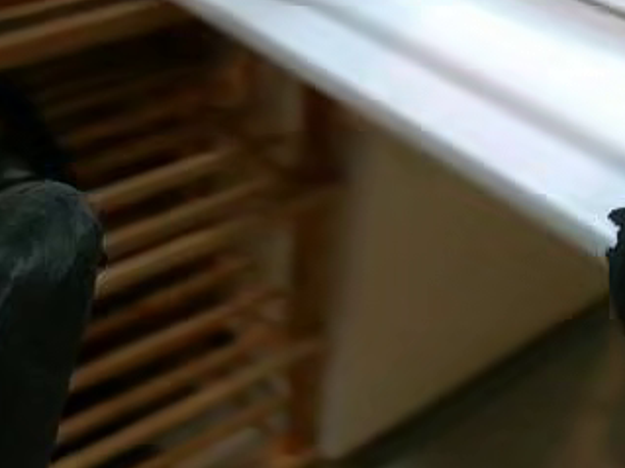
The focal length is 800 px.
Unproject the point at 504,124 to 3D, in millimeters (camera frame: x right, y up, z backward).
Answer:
(51, 29, -210)

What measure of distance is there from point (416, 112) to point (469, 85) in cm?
1.7

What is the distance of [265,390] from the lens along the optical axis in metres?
0.81

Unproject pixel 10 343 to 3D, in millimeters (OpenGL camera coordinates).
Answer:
(-27, -10, -72)

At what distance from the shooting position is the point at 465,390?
92.0cm

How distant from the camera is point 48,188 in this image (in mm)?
96

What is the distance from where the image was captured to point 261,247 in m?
0.69

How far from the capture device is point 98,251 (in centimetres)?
10.4

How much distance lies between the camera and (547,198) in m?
0.19

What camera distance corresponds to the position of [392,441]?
3.050 feet

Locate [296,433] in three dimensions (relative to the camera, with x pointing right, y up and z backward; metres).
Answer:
(-0.017, -0.205, -0.849)

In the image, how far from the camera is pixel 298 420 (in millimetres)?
832

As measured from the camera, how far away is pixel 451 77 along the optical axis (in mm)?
226
